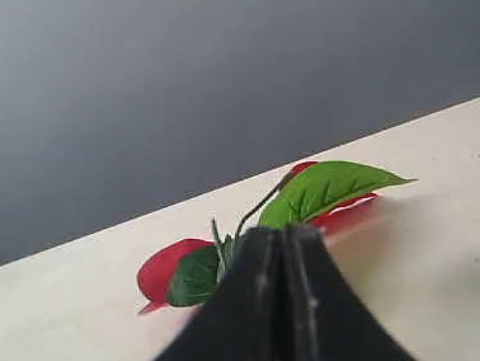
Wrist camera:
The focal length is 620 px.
Is the separation between the red flower at <325, 187> and the tool tip below 50cm? yes
